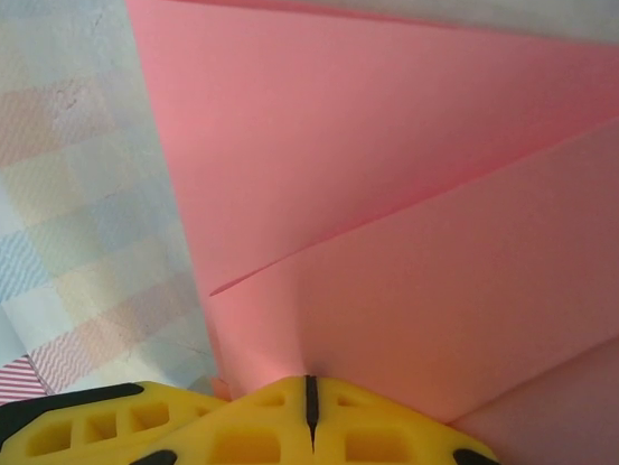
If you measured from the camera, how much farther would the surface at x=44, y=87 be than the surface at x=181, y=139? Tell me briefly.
The gap is 5.5 cm.

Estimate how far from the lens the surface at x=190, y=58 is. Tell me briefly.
About 6.5 cm from the camera.

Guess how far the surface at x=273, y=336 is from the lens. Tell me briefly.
Somewhere near 9.2 cm.

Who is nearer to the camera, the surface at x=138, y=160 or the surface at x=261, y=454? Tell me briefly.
That's the surface at x=261, y=454.

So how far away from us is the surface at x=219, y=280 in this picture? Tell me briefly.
Looks like 9.5 cm.

